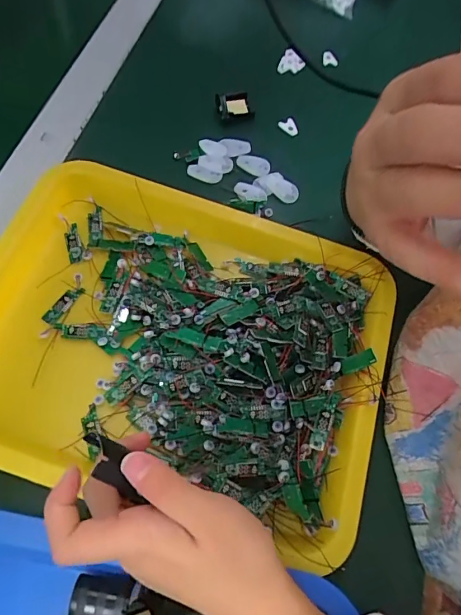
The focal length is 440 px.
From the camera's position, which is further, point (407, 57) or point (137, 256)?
point (407, 57)

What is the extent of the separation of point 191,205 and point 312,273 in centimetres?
12.9

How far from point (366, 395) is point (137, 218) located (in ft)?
0.850

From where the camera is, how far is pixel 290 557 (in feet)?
0.946

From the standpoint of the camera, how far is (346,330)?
1.218 feet

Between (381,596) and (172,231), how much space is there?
0.346 meters

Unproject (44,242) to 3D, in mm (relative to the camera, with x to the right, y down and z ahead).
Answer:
(-168, -59, 395)

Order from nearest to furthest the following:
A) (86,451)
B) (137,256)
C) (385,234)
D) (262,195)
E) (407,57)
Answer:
(385,234), (86,451), (137,256), (262,195), (407,57)

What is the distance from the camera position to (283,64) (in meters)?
0.529

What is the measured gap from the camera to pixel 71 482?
0.218m

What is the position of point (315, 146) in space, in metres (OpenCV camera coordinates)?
(0.114, -0.216, 0.587)

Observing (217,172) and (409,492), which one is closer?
(409,492)

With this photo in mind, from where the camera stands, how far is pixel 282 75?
20.22 inches

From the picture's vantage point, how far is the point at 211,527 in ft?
0.680

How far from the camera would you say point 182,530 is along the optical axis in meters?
0.205

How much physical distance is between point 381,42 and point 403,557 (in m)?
0.592

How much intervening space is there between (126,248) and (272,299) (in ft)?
0.457

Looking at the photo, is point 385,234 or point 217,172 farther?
point 217,172

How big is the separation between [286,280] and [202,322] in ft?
0.285

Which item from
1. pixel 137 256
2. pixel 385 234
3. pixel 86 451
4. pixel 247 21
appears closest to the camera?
pixel 385 234

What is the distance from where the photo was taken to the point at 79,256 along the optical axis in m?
0.393

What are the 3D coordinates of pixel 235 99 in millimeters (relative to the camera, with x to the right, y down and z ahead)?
(5, -233, 491)

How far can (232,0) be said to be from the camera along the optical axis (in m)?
0.640
